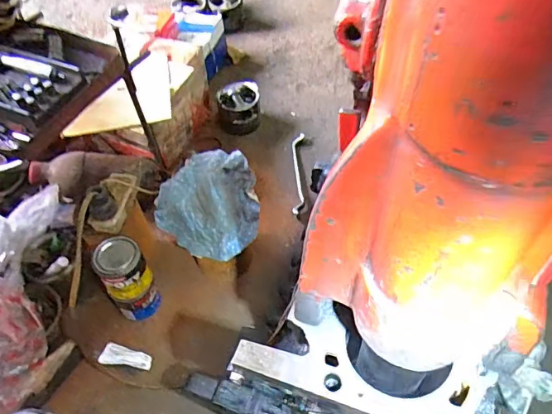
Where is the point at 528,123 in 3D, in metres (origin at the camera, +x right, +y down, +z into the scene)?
(0.085, -0.028, 0.157)

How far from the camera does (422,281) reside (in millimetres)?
256

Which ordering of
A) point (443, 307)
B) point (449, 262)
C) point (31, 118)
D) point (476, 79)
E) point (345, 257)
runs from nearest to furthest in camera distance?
point (476, 79), point (449, 262), point (443, 307), point (345, 257), point (31, 118)

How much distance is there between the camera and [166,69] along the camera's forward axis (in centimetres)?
90.7

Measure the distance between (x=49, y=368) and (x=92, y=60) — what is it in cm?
46.0

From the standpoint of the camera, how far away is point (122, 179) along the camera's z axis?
2.387ft

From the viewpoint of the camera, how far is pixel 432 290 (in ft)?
0.84

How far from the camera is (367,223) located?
11.16 inches

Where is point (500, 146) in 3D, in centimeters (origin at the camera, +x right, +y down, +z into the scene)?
(8.1, -2.2, 16.8)

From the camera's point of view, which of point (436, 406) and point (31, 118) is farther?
point (31, 118)

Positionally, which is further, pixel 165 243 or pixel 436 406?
pixel 165 243

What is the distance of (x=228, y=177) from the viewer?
67.1 centimetres

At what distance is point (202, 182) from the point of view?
69.2 centimetres

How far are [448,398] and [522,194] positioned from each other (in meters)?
0.27

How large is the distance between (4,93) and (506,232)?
1.827 ft

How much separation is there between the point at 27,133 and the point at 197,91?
502 millimetres

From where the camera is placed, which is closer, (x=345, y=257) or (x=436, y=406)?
(x=345, y=257)

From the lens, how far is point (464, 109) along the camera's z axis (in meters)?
0.17

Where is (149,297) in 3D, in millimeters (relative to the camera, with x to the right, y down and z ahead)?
(-207, 148, 764)

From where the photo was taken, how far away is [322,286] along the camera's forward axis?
1.209 feet

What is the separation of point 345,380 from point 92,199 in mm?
442

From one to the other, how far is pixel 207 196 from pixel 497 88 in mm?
549

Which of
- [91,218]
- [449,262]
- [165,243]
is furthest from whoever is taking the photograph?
[165,243]
